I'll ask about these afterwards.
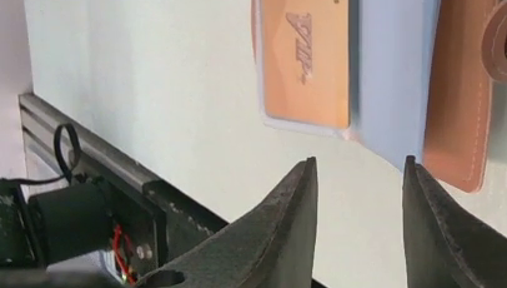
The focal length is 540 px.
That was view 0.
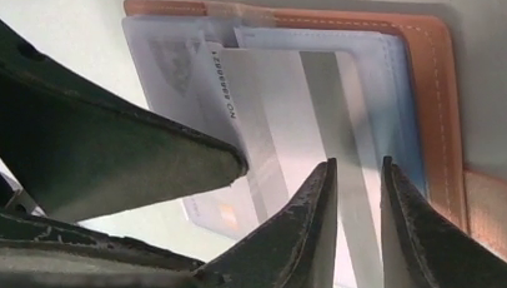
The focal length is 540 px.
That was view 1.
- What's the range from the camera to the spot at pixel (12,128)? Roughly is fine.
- Approximately 8 inches.
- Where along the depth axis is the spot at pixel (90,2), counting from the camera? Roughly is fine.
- Approximately 11 inches.
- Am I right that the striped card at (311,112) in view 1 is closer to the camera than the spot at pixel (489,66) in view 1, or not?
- No.
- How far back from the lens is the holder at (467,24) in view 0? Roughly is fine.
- Approximately 7 inches.
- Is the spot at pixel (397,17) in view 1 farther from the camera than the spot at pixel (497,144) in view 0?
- No.
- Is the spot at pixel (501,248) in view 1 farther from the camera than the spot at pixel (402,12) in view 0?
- No.
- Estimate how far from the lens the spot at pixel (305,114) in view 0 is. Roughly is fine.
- Approximately 10 inches.
